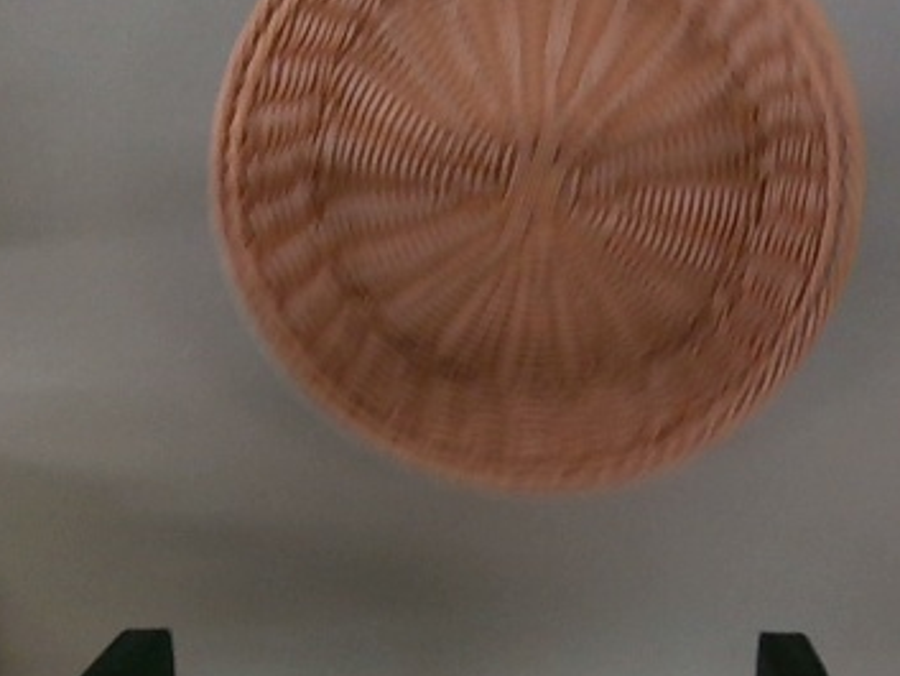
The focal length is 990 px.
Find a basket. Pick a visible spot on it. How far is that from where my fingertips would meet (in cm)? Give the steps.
Where the fingertips would meet: pixel (474, 646), depth ≈ 16.3 cm
Basket: pixel (536, 144), depth ≈ 48.1 cm
Ahead = object depth - fingertip depth = 48.1 - 16.3 = 31.8 cm
Right of the fingertips ≈ 0.7 cm
Down from the fingertips ≈ -14.2 cm
Straight-line distance = √(ahead² + right² + down²) = √(31.8² + 0.7² + (-14.2)²) = 34.8 cm
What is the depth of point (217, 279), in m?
0.519
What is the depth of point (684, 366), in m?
0.503
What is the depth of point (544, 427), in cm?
51.2
